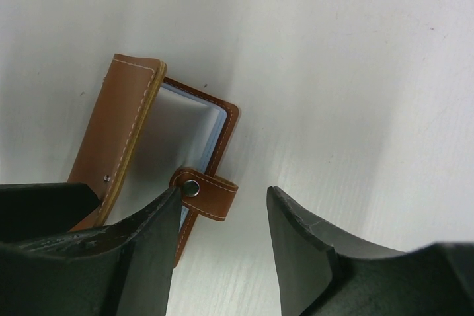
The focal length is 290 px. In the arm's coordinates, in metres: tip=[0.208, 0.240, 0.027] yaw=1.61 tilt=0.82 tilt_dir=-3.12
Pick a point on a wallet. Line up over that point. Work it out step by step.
Wallet: at (162, 125)
Spot straight below the gripper: (222, 189)
Gap right in the image ≈ -0.036 m
Gap up in the image ≈ 0.035 m
Image right, in the arm's axes = (cos(yaw), sin(yaw)) = (cos(1.61), sin(1.61)) = (-0.039, 0.999)
Image up, in the arm's axes = (-sin(yaw), cos(yaw)) = (-0.999, -0.039)
Move = gap right · image right + gap up · image up = -0.036 · (-0.039, 0.999) + 0.035 · (-0.999, -0.039) = (-0.034, -0.037) m
New position = tip + move = (0.208, 0.240) + (-0.034, -0.037) = (0.174, 0.203) m
Length of the move = √((-0.034)² + (-0.037)²) = 0.050 m
Already lined up (within 0.02 m)? 0.050 ≥ 0.02, so no
